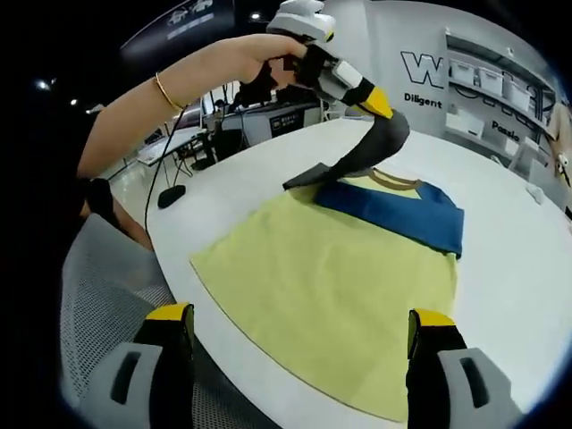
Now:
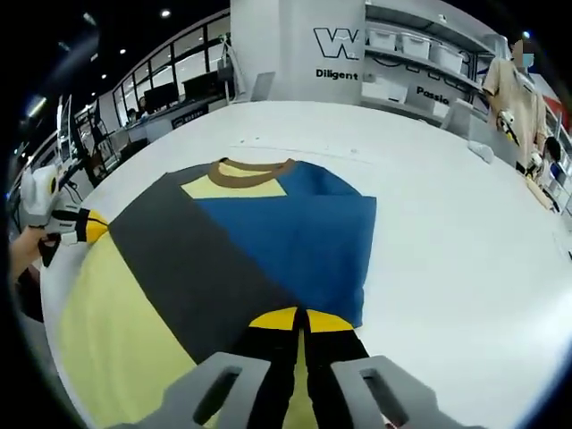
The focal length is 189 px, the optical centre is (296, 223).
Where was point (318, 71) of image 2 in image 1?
[406, 94]
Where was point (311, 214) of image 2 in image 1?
[436, 211]
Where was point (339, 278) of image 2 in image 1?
[451, 237]
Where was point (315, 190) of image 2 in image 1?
[435, 200]
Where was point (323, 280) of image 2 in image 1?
[445, 237]
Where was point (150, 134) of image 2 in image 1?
[247, 126]
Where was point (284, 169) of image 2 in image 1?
[417, 185]
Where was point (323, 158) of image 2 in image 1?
[433, 183]
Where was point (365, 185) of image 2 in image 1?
[457, 203]
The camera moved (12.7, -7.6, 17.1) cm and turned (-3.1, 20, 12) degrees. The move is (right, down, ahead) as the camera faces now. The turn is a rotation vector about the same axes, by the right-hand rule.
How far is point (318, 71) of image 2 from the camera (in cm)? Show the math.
Same point in image 1: (406, 94)
Lens distortion: too large to triangulate
Estimated depth ≈ 178.9 cm
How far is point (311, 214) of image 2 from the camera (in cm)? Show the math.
Same point in image 1: (436, 211)
Lens distortion: too large to triangulate
Estimated depth ≈ 18.5 cm
